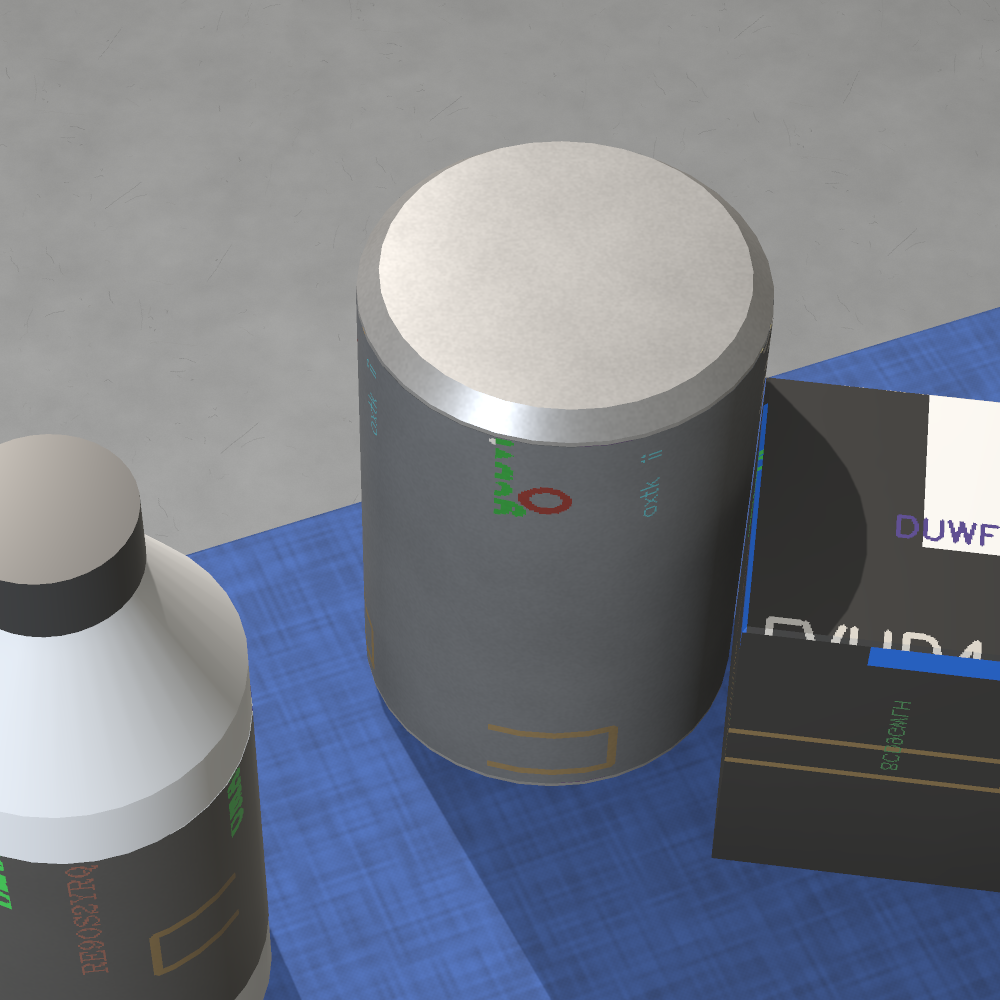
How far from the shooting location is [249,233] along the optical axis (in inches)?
75.06

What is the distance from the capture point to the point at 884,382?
25.41 inches

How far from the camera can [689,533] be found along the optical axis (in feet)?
1.713

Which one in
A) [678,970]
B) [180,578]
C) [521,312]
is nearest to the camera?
[180,578]

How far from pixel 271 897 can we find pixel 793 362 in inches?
51.80

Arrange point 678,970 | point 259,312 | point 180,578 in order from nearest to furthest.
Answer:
point 180,578
point 678,970
point 259,312

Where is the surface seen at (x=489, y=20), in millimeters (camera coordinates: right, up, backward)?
(-7, 337, -2047)

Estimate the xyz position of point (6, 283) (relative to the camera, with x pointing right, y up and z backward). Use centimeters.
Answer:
(-31.8, 13.9, -187.3)

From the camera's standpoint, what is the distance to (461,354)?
1.635 ft

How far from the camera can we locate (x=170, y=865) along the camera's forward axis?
47.7 centimetres

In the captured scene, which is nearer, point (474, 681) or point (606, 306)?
point (606, 306)

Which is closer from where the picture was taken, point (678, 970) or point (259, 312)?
point (678, 970)

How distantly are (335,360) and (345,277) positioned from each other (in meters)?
0.073

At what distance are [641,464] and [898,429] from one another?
64 mm

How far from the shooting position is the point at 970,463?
533mm

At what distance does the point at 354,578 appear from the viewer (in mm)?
607

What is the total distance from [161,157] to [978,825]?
1.472m

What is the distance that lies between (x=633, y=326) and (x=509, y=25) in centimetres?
157.1

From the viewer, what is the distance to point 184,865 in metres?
0.480

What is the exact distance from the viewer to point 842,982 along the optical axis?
0.547 m

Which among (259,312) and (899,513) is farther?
(259,312)

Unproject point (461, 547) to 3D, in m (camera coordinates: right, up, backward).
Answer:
(-0.007, -0.008, -0.520)

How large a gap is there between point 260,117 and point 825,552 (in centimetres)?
150.1
